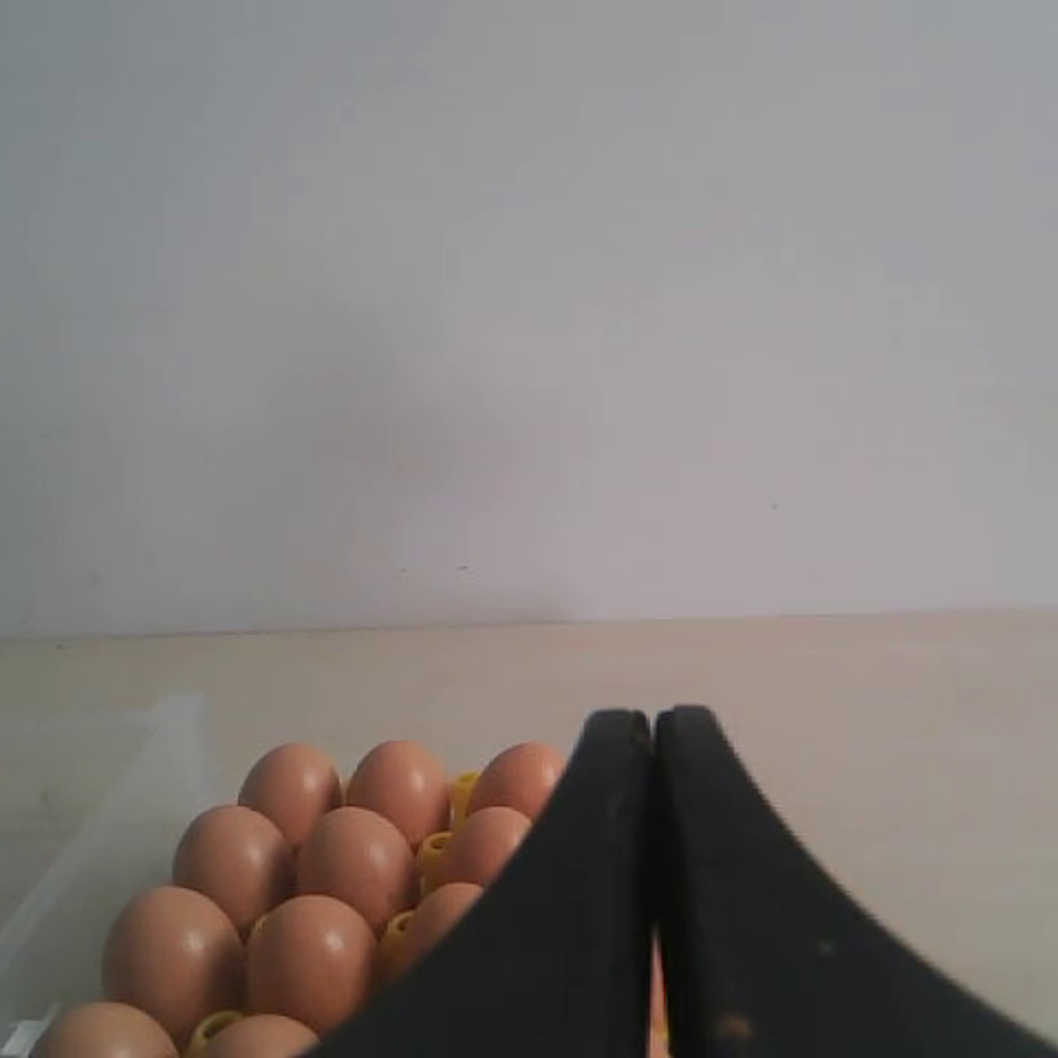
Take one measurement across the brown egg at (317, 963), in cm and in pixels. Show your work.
True span: about 4.2 cm
Opposite edges: (247, 941), (372, 980)
Span in pixels = sqrt((372 - 247)^2 + (980 - 941)^2) = 131 px
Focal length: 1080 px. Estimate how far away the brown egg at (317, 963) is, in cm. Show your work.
Distance = focal length * true span / span in pixels = 1080 * 4.2 / 131 = 34.6 cm
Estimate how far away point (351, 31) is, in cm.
60.2
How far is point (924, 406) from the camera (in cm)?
67.7
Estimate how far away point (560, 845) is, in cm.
8.7
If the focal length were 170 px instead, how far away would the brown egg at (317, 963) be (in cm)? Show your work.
Distance = focal length * true span / span in pixels = 170 * 4.2 / 131 = 5.5 cm
